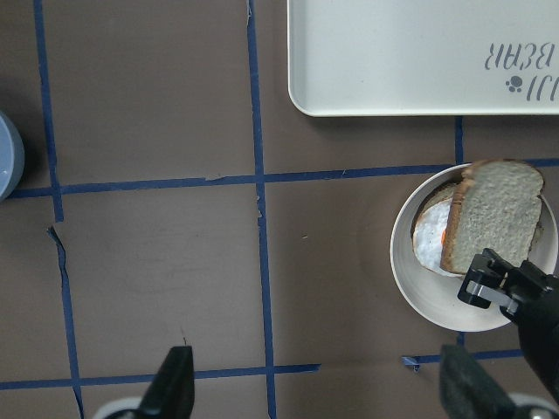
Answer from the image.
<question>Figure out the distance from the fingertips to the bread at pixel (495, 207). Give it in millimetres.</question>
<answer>372mm</answer>
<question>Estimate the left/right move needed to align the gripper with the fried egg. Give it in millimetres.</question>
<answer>right: 157mm</answer>
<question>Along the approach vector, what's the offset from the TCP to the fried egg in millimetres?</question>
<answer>312mm</answer>
